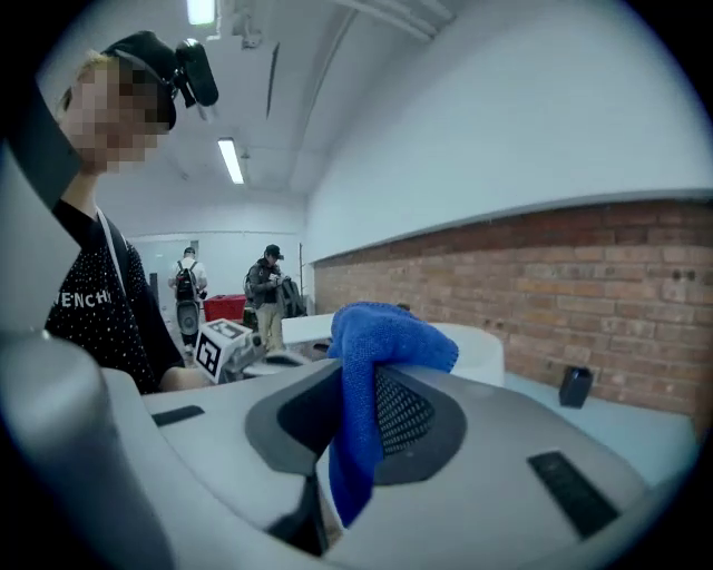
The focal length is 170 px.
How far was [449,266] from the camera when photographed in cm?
86.3

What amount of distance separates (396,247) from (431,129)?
0.818 meters

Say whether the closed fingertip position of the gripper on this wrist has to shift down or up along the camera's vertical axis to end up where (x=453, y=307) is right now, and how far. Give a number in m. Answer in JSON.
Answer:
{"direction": "down", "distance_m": 0.106}

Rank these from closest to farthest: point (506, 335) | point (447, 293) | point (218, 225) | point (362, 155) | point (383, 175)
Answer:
point (506, 335), point (447, 293), point (383, 175), point (362, 155), point (218, 225)

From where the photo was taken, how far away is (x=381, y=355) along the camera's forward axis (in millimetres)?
90

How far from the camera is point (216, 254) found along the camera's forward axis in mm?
2955

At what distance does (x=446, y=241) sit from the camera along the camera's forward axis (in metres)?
0.872

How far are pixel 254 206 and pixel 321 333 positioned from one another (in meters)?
3.470

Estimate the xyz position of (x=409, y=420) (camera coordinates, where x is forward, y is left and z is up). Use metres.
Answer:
(0.065, -0.024, -0.068)

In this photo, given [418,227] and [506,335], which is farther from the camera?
[418,227]

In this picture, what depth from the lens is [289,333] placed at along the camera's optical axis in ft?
3.933

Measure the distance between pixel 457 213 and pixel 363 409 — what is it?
0.816m

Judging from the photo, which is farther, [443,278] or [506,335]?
[443,278]

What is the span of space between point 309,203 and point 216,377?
12.915 feet

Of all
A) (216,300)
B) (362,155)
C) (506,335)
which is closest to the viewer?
(506,335)

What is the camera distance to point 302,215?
370.9 centimetres

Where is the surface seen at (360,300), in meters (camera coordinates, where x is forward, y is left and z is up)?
(1.800, -0.011, -0.231)

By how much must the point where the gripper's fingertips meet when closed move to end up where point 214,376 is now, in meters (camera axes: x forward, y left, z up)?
(0.067, 0.198, -0.086)

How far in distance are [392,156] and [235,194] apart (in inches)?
144.51

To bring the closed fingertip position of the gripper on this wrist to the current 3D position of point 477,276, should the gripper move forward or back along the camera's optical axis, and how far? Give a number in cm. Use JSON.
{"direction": "forward", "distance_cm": 61.3}

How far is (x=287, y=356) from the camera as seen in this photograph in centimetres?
25.3

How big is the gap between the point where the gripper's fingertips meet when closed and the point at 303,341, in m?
1.120

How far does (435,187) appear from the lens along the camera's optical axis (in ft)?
2.473

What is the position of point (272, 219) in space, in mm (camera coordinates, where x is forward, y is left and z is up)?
(3420, 1955, 1323)

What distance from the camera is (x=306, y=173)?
9.201ft

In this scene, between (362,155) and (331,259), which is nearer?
(362,155)

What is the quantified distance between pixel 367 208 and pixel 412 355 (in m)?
1.415
